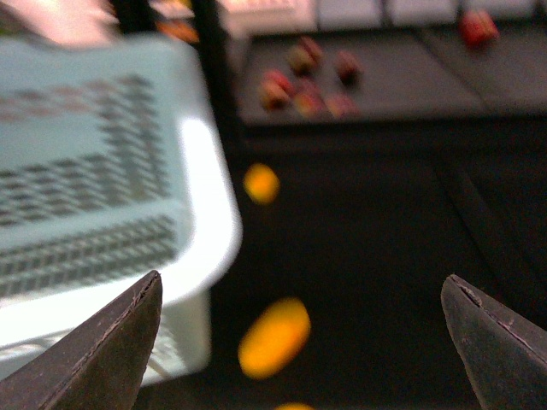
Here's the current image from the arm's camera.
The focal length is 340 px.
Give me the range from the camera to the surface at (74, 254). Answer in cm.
Somewhere near 39 cm.

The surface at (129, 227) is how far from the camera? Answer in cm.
Depth: 40 cm.

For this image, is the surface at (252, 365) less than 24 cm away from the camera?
Nope

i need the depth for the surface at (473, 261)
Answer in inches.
Around 23 in.

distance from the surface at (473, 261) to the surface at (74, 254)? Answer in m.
It comes to 0.61 m.

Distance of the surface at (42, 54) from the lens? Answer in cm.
28 cm from the camera.

